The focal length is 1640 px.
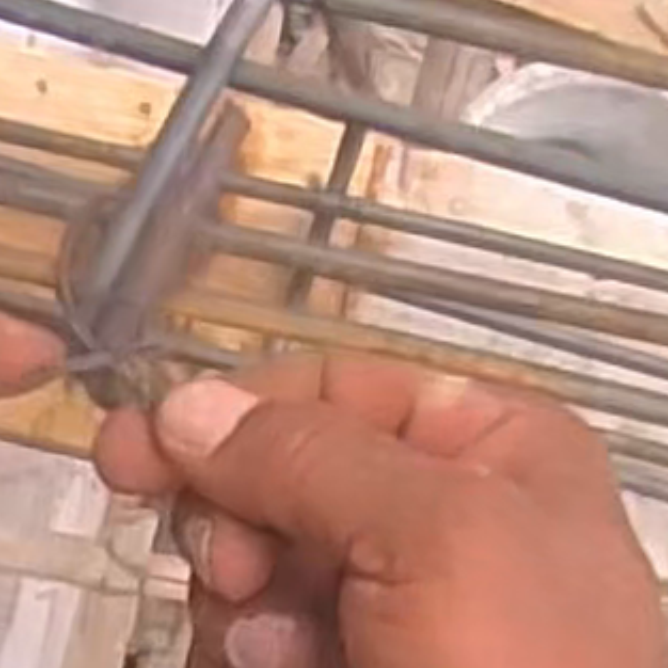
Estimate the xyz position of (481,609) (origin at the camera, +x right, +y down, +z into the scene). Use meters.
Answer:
(0.022, 0.042, 0.249)

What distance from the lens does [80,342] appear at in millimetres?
302

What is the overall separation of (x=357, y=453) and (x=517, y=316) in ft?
0.76

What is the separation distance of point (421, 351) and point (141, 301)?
2.09 inches

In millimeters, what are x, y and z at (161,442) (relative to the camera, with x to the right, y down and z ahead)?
(-30, 19, 287)

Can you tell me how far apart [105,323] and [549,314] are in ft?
0.72

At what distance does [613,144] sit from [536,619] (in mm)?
936

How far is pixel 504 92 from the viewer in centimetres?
113.5

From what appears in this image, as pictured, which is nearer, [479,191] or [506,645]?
[506,645]

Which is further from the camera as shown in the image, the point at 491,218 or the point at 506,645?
the point at 491,218

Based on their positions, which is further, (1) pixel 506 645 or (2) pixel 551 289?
(2) pixel 551 289

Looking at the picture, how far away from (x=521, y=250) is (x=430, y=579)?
0.843ft

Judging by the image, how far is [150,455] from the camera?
290mm

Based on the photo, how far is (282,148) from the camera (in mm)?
498

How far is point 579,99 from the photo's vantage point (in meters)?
1.14

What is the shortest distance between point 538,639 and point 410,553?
23 millimetres

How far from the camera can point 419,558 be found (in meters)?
0.25

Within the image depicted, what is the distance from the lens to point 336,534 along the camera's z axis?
26.3 centimetres

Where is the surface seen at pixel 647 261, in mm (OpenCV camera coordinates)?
(97, -22, 504)

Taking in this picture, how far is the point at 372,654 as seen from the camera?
0.26 metres

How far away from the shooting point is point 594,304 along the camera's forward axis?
1.629ft
